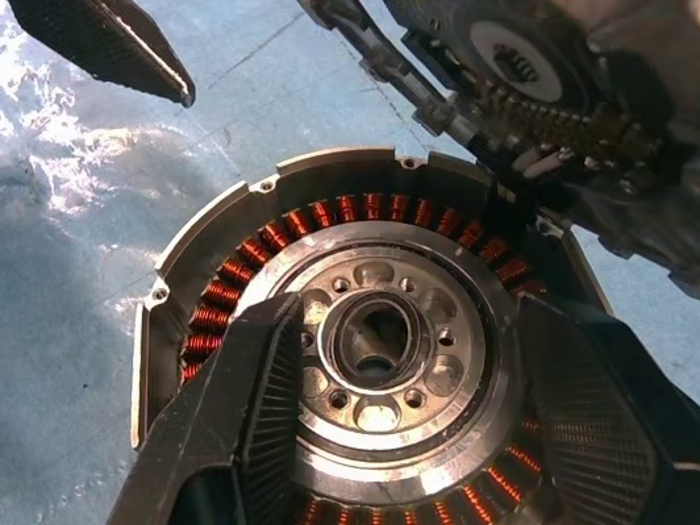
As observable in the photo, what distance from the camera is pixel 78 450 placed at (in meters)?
0.124

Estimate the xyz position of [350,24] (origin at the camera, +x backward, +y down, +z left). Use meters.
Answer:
(-0.092, -0.043, 0.000)

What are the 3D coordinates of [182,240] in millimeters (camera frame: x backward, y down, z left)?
(-109, -5, 35)

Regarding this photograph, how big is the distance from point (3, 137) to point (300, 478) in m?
0.161

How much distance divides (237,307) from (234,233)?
0.018m

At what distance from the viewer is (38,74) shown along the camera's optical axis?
191 millimetres

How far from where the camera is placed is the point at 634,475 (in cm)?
6.3

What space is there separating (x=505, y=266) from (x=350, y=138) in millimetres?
82

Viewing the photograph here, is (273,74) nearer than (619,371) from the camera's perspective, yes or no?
No

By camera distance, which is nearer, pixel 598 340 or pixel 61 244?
pixel 598 340

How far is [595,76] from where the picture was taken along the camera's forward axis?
60mm

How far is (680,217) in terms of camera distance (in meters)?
0.066

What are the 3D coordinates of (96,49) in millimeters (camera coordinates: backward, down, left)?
(-123, -51, 61)

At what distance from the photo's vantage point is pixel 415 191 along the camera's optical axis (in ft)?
0.416

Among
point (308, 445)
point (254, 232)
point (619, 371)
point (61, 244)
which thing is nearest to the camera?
point (619, 371)

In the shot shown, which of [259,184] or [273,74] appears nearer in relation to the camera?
[259,184]

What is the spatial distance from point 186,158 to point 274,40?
0.065m

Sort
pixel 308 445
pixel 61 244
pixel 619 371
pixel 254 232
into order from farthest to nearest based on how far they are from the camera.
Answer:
pixel 61 244, pixel 254 232, pixel 308 445, pixel 619 371

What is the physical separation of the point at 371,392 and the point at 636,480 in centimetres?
4.8

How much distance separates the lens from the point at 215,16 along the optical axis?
0.210 meters

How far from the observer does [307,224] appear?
4.73 inches

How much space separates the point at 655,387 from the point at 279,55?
17.3 cm

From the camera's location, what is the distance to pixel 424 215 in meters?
0.119
